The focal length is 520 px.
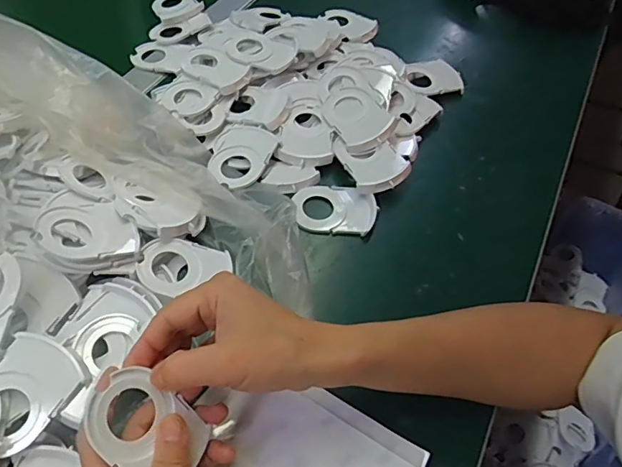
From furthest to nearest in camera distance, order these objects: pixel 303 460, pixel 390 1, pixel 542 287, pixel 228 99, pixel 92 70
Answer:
pixel 542 287, pixel 390 1, pixel 228 99, pixel 92 70, pixel 303 460

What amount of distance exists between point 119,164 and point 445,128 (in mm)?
349

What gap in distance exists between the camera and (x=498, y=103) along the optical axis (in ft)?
2.039

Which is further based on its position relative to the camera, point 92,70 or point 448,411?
point 92,70

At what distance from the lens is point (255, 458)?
352 mm

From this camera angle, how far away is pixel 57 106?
0.441m

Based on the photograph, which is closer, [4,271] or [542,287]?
[4,271]

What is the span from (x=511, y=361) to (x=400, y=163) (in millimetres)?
223

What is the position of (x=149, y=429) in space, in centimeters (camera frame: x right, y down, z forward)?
(-9.9, 12.0, 31.2)

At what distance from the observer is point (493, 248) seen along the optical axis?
48.4cm

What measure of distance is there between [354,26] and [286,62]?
0.532ft

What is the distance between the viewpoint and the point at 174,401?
31.9cm

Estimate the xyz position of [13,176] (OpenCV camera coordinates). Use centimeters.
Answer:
(-25.9, -5.0, 43.6)

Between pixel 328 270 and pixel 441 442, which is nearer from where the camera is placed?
pixel 441 442

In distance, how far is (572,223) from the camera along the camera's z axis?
37.38 inches

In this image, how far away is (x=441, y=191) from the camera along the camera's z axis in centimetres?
52.9

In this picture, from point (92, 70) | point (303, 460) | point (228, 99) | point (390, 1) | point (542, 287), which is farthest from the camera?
point (542, 287)

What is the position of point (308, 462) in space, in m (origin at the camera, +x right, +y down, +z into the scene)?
(-0.002, 0.155, 0.351)

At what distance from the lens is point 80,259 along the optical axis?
1.238 ft

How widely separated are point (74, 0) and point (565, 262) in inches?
44.21

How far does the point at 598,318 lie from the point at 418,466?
0.172 meters

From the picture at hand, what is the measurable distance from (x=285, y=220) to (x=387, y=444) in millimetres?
196

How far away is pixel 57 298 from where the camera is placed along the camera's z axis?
37.8 centimetres
